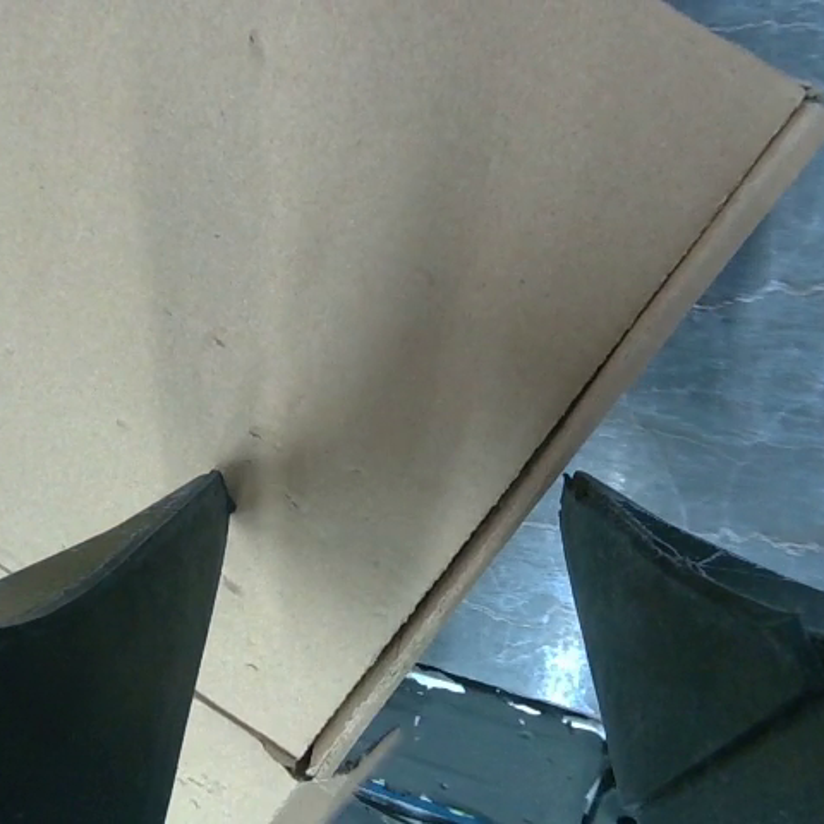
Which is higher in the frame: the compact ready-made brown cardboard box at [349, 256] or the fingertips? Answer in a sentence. In the frame, the compact ready-made brown cardboard box at [349, 256] appears higher than the fingertips.
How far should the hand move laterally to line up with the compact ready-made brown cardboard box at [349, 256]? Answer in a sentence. Centering the tool tip on the compact ready-made brown cardboard box at [349, 256] calls for a sideways translation of 0.3 inches to the left.
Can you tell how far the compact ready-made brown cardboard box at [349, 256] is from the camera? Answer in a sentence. The estimated depth of the compact ready-made brown cardboard box at [349, 256] from the camera is 5.5 inches.
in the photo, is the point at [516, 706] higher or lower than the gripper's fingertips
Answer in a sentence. In the photo, the point at [516, 706] appears lower than the gripper's fingertips.
